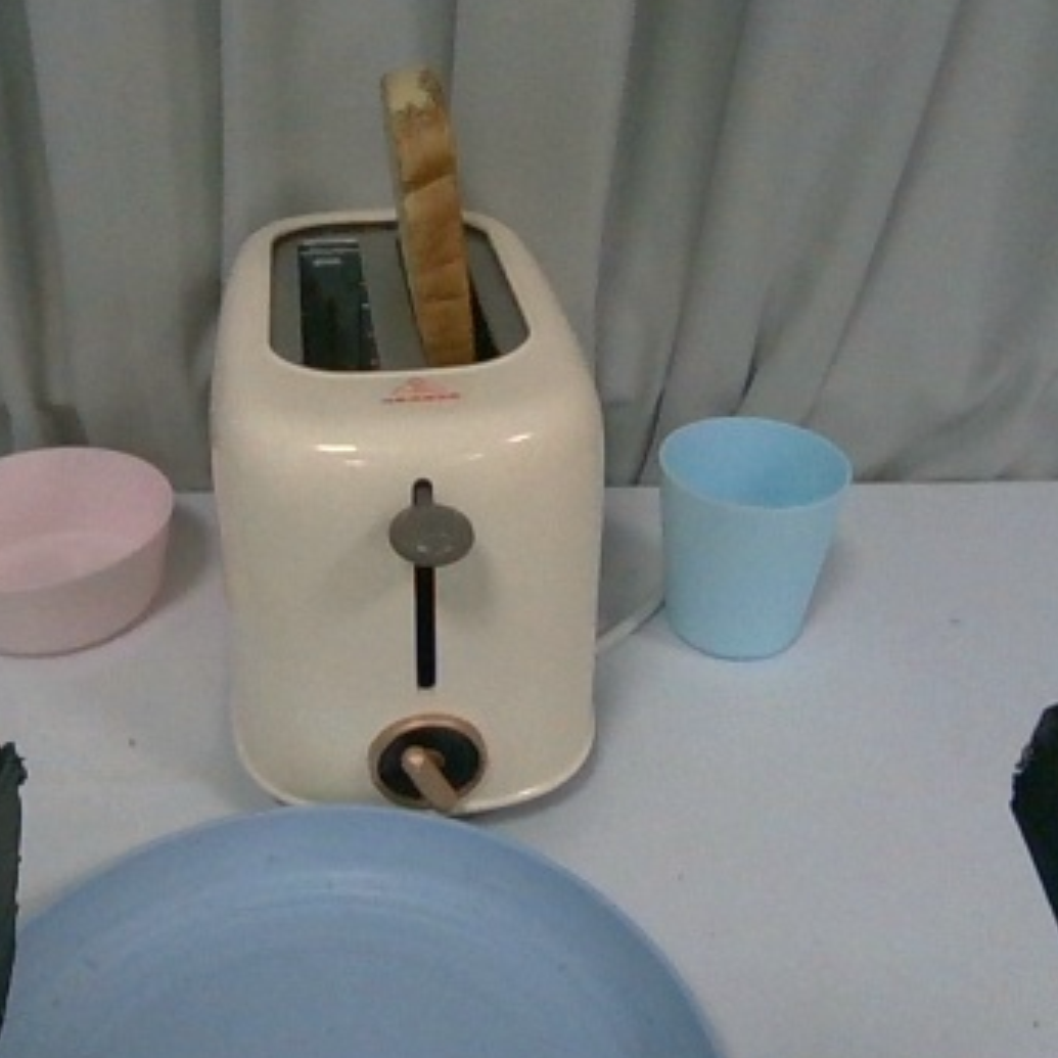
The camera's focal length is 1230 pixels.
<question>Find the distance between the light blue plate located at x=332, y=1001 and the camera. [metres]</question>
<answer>Around 0.377 m</answer>
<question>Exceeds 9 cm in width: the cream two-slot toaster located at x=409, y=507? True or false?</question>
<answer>True</answer>
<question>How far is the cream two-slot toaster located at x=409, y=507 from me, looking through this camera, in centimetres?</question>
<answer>Around 36.3 cm</answer>
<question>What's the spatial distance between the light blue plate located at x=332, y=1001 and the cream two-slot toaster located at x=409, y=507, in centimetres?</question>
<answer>Around 15.6 cm</answer>
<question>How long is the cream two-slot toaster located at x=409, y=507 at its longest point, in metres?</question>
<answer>Around 0.181 m</answer>
